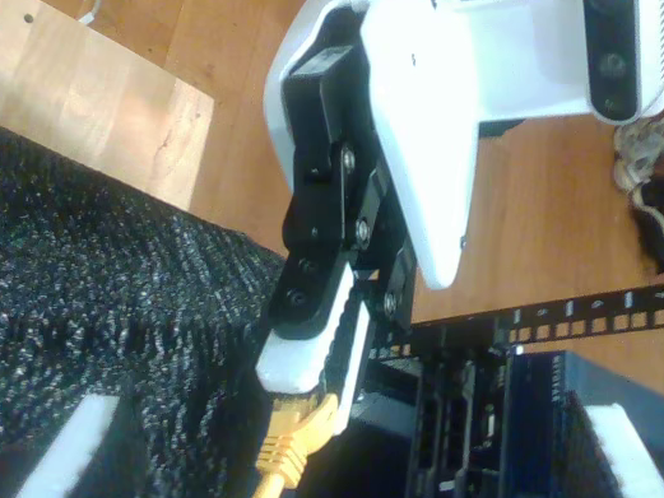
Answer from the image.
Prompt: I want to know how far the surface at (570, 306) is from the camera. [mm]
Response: 566 mm

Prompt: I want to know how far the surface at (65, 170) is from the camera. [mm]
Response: 550 mm

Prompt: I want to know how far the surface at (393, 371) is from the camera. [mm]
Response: 678 mm

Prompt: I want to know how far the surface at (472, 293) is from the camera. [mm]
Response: 2527 mm

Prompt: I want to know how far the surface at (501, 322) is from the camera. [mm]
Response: 593 mm

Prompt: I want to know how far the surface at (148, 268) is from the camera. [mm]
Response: 580 mm

